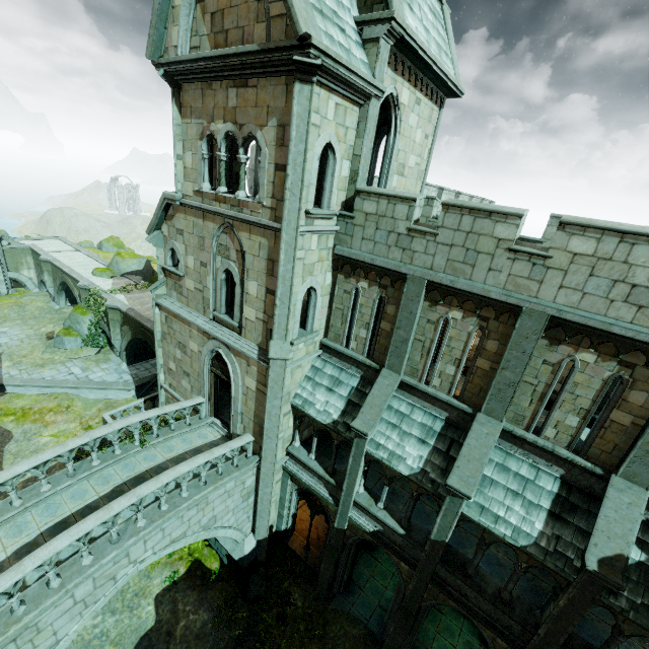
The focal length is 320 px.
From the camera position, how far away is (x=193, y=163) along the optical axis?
11.3 metres

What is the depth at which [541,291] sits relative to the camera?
26.2 feet

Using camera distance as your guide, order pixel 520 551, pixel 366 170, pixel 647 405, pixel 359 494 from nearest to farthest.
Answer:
1. pixel 647 405
2. pixel 520 551
3. pixel 366 170
4. pixel 359 494

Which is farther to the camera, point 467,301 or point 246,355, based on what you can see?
point 246,355

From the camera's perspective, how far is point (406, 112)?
39.9 feet

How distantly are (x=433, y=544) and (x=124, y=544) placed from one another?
8.96 metres

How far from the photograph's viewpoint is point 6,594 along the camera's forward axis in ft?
23.0

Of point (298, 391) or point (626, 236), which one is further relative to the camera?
point (298, 391)

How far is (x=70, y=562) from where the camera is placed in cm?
826

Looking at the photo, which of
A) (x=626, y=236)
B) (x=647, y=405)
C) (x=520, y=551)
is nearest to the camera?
(x=626, y=236)

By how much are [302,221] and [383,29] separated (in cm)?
563

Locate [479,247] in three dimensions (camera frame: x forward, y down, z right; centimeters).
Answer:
(859, -203, 410)

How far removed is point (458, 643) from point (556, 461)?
10.5 metres

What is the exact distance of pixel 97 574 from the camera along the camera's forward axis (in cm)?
851

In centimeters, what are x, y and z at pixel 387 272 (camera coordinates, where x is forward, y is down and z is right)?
(1051, -169, 205)

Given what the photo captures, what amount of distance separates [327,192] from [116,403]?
71.4ft

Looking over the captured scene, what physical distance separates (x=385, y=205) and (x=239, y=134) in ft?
15.8

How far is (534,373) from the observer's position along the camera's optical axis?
28.5 ft

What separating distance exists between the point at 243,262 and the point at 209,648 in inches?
575

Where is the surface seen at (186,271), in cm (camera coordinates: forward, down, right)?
(1321, -217, -564)

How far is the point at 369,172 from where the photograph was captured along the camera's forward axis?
1647cm

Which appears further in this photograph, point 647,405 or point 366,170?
point 366,170

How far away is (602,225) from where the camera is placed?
23.0 ft
